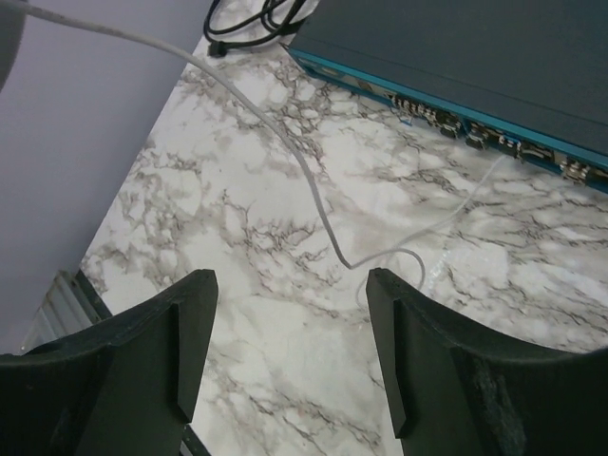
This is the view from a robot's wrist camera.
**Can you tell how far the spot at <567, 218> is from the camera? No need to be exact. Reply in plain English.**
In this image, the depth of the spot at <567, 218> is roughly 237 millimeters.

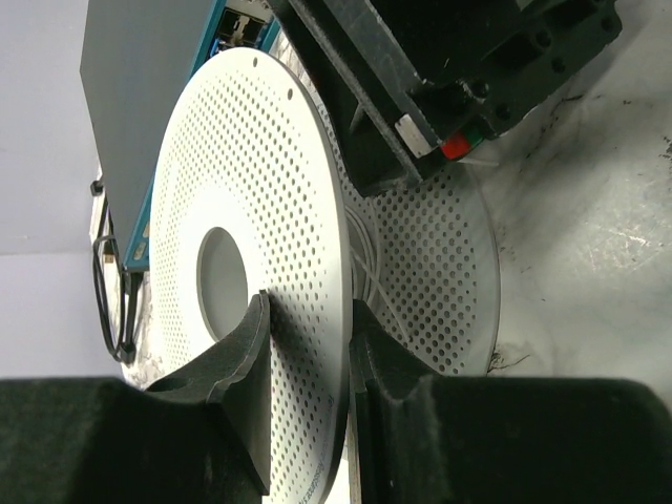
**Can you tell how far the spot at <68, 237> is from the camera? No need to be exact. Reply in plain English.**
In this image, the depth of the spot at <68, 237> is roughly 746 millimeters.

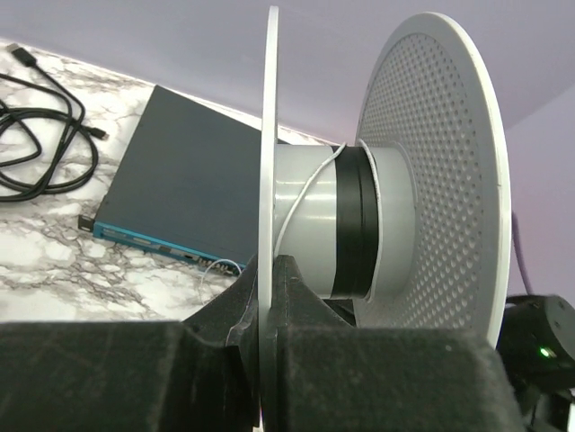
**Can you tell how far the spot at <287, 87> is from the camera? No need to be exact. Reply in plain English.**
In this image, the depth of the spot at <287, 87> is roughly 713 millimeters.

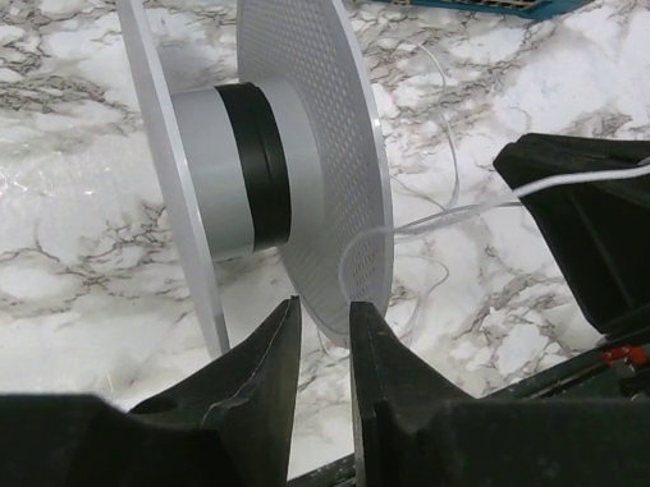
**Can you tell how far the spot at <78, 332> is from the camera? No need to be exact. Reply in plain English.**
In this image, the depth of the spot at <78, 332> is roughly 322 millimeters.

